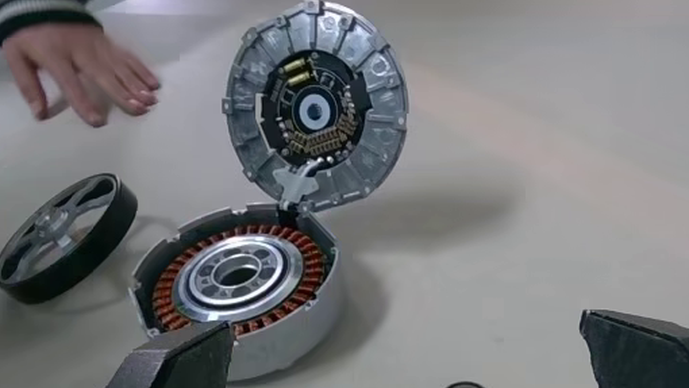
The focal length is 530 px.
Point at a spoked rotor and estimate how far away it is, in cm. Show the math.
Pixel: (66, 235)
Endpoints: (10, 295), (122, 184)
Apparent span = √((122 - 10)² + (295 - 184)²) = 158 px
Physical span ≈ 7.6 cm
Depth = focal length × physical span / apparent span = 530 × 7.6 / 158 = 25.5 cm
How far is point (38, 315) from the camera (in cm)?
26.4
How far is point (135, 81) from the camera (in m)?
0.473
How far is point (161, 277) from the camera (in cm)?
23.6
